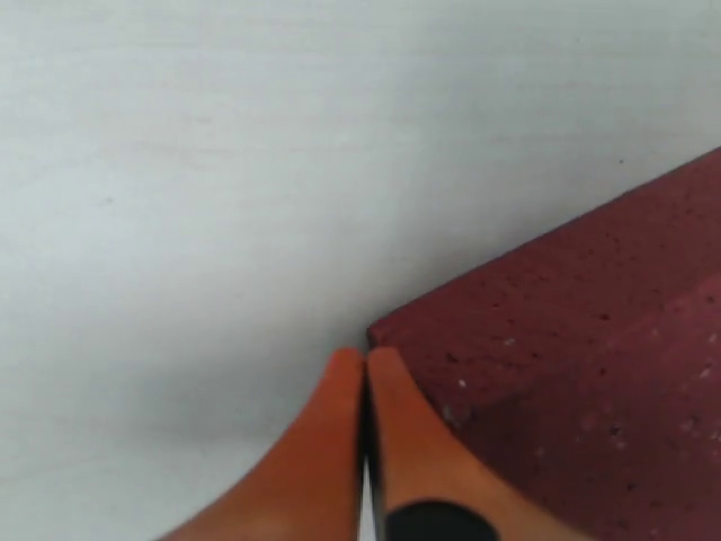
[INFO] viewer distance to point (616, 161): 6 inches.
[INFO] viewer distance to point (163, 167): 5 inches.
[INFO] viewer distance to point (224, 482): 6 inches.
[INFO] viewer distance to point (507, 25): 6 inches.
